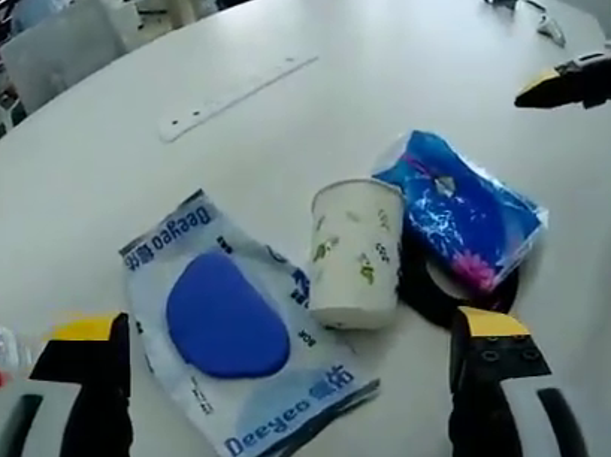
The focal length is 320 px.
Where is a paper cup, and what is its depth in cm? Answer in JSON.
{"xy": [357, 211], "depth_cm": 18.3}
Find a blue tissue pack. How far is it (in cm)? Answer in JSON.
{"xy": [469, 218], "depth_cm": 20.3}
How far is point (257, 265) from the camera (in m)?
0.242
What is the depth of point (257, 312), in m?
0.208
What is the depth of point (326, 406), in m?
0.145
